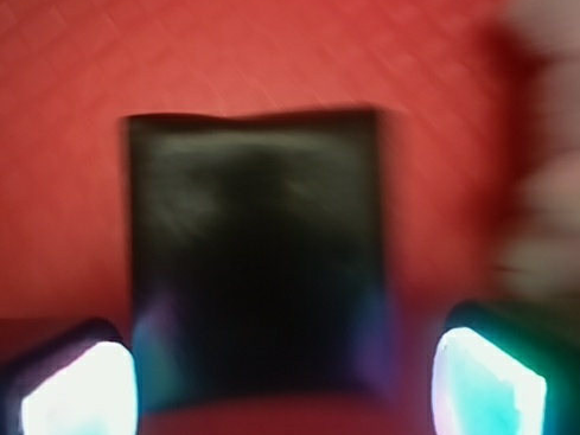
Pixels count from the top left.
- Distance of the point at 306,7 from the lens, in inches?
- 3.7 inches
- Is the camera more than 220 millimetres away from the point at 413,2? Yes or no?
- no
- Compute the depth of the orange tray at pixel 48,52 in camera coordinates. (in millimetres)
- 87 millimetres
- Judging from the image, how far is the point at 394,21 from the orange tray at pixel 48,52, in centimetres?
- 8.6 centimetres
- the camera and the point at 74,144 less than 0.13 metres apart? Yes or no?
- yes
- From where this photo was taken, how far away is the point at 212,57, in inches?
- 3.6 inches
